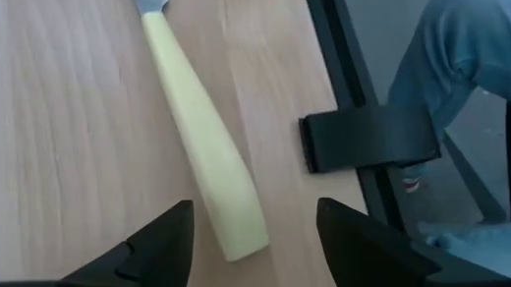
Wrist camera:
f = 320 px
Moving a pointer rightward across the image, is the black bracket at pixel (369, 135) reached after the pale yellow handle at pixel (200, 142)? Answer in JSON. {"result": "yes"}
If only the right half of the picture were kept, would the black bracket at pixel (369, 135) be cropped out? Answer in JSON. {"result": "no"}
